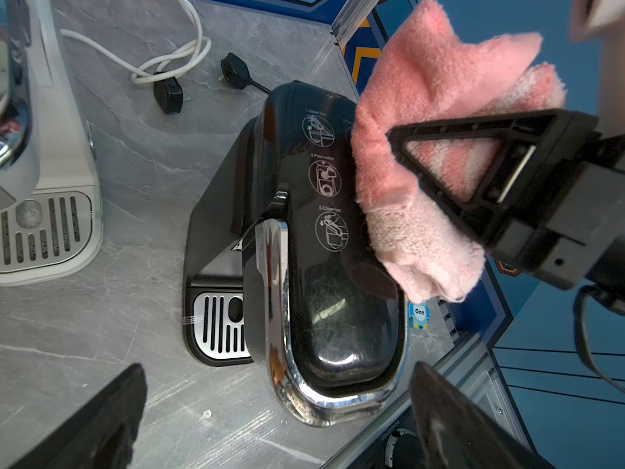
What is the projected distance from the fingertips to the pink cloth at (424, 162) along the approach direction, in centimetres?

10.0

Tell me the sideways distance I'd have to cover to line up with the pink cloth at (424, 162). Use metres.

right 0.088

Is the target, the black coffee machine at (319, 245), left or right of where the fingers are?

right

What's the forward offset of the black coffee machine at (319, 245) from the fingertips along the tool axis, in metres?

0.065

